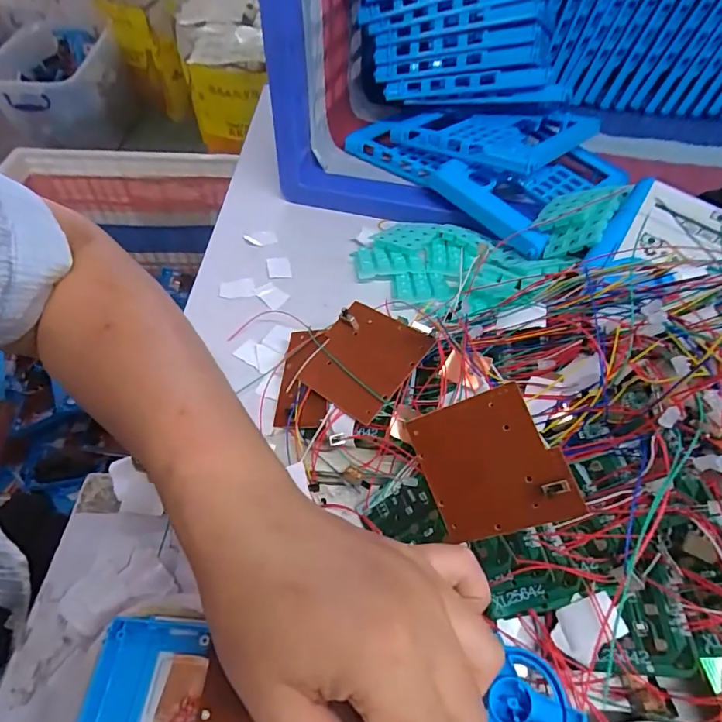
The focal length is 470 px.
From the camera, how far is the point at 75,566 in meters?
0.277

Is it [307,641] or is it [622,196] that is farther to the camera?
[622,196]

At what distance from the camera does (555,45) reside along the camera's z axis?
578mm

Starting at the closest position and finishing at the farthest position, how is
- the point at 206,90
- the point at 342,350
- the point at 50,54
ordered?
the point at 342,350, the point at 206,90, the point at 50,54

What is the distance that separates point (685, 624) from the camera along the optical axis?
223 mm

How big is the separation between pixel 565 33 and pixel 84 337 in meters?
0.638

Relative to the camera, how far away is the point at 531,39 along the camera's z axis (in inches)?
17.67

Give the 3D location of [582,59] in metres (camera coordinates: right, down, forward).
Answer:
(0.275, -0.374, 0.583)

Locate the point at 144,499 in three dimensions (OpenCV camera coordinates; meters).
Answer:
(-0.139, 0.089, 0.302)

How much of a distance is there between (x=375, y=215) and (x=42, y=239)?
31.3 cm

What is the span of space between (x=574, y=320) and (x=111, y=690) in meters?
0.297

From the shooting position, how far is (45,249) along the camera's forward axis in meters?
0.248

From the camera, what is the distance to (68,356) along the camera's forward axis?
0.838 feet

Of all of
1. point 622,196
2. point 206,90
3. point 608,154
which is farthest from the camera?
point 206,90

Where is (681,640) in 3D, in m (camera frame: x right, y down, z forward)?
(0.152, 0.132, 0.223)

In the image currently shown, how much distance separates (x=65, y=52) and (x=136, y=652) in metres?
2.184

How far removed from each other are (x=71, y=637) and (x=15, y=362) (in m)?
0.960

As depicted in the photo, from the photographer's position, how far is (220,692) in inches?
8.33

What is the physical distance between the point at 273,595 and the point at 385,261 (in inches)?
12.46

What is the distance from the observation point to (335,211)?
493 millimetres

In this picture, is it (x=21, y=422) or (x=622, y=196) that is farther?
(x=21, y=422)

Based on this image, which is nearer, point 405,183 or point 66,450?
point 405,183

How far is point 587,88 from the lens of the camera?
0.603m
